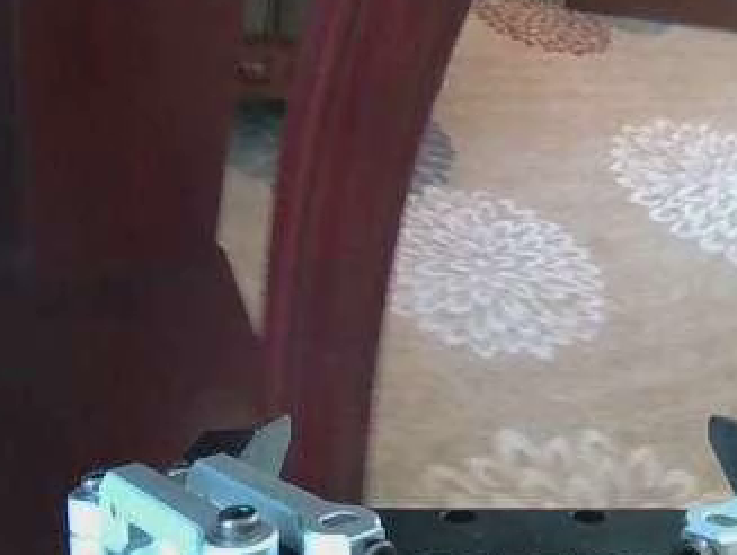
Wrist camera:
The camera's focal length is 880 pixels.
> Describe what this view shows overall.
A gripper with pale metal linkages is at the bottom of the view, near a curved, dark reddish piece that looks like part of some furniture. Beyond it is a tan surface patterned with large flower-like bursts, mostly white, with a reddish-brown one near the top. The left side is filled by more dark reddish surfaces.
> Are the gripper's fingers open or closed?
The gripper's fingers are open, with a wide gap between them.
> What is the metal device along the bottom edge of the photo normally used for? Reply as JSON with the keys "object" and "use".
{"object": "gripper", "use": "grasping and holding objects"}
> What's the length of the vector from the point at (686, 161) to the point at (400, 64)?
113.4 centimetres.
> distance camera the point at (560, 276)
111.4 centimetres.
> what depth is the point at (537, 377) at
96.7 centimetres.
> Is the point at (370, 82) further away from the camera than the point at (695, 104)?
No.
